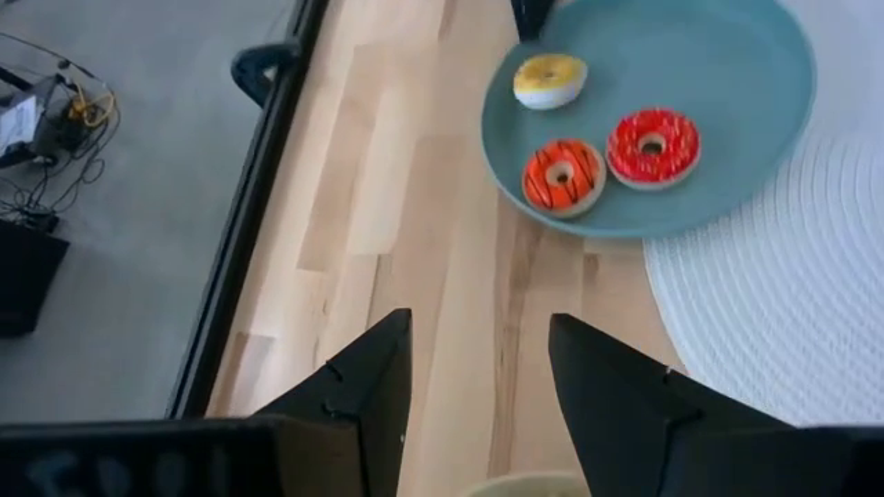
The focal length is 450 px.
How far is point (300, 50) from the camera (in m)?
0.421
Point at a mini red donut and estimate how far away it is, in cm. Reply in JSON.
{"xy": [655, 137], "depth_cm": 25.9}
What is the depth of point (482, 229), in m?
0.301
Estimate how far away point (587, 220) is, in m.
0.269
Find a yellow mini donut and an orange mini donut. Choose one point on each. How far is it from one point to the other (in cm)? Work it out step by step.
Yellow mini donut: pixel (550, 75), depth: about 29.2 cm
Orange mini donut: pixel (567, 171), depth: about 26.9 cm
Offset in the image plane: about 6.8 cm
Depth offset = 29.2 - 26.9 = 2.3 cm
Distance = sqrt(offset in the image plane^2 + depth offset^2) = sqrt(6.8^2 + 2.3^2) = 7.2 cm
